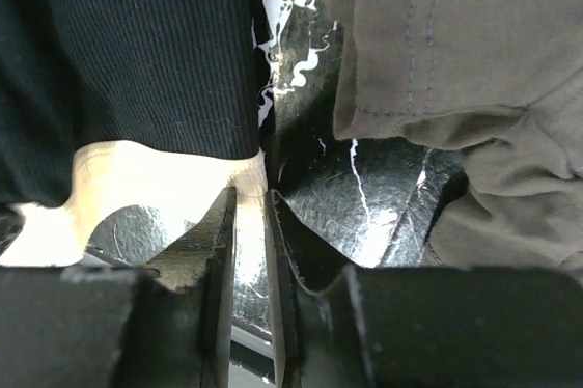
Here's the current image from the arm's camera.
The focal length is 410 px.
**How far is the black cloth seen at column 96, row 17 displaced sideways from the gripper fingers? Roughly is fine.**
5 cm to the left

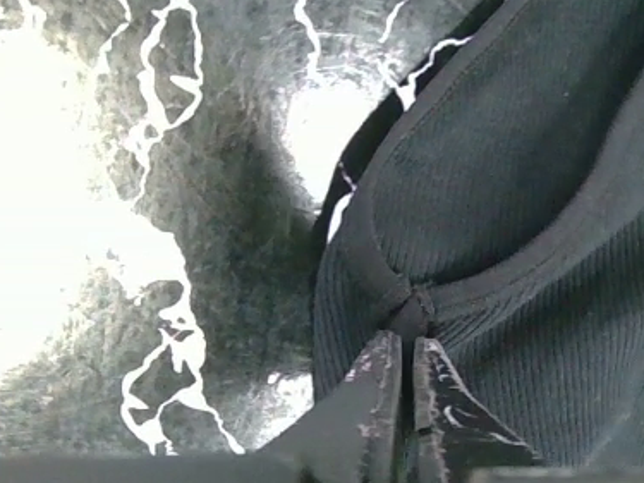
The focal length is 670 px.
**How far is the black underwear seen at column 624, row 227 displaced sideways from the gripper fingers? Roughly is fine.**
5 cm to the right

